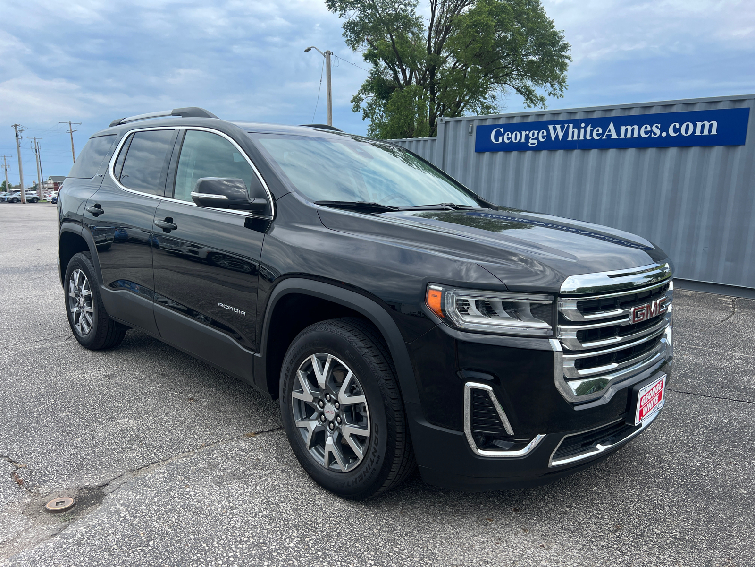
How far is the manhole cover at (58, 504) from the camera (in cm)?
238.7
